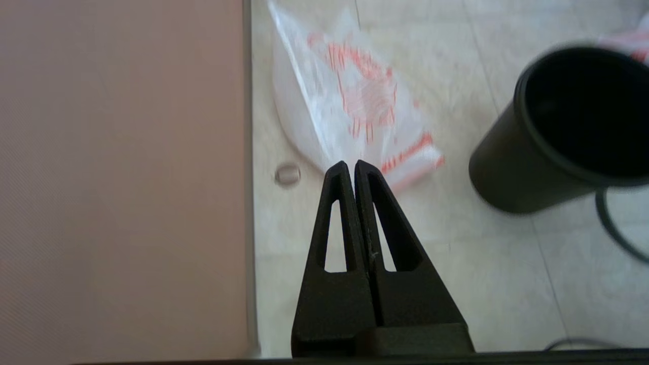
The floor seen at (456, 264) and pixel (271, 90): which is further from the camera?
pixel (271, 90)
Checking: how far is the small round metal disc seen at (288, 175) from my camera right now? In millimetres, please. Digits only.
763
How much is the distance from the new bag seen at (350, 96) to the floor seen at (456, 264)? In millimetres, please. Digits only.
425
Seen from the camera, which is farther off, pixel (454, 43) or pixel (441, 256)?
pixel (454, 43)
Less than 1300 millimeters between the lens and pixel (616, 322)?
Yes.
how far between pixel (298, 223) and the small round metal disc seen at (288, 175)
In millimetres, please. Digits only.
120
